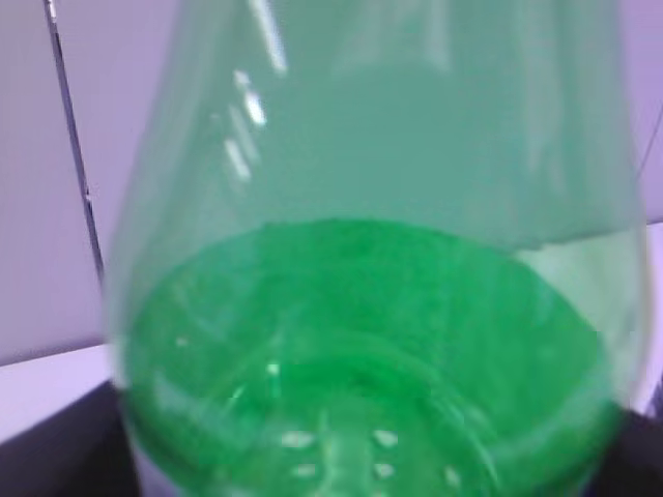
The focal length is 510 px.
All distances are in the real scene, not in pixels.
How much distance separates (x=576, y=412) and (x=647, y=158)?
376 mm

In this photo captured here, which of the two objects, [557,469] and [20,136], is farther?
[20,136]

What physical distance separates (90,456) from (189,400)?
4.3 centimetres

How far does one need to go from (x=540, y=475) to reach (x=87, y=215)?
0.775ft

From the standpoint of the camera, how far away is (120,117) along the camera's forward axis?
23.8cm

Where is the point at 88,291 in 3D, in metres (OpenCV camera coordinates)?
(-0.129, 0.030, 0.268)

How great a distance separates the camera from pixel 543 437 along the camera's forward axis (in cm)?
9.6

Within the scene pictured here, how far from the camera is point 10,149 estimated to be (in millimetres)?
225

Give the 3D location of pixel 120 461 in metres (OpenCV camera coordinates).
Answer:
(-0.034, 0.036, 0.082)

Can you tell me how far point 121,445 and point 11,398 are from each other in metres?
0.157

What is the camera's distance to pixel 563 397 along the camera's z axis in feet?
0.302

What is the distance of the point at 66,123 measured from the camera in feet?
0.758

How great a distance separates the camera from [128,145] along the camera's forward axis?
0.245 m

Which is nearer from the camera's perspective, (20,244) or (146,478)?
(146,478)

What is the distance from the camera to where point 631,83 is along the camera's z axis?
1.154ft

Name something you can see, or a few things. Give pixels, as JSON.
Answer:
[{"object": "sprite", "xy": [364, 310]}]

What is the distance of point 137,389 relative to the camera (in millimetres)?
91
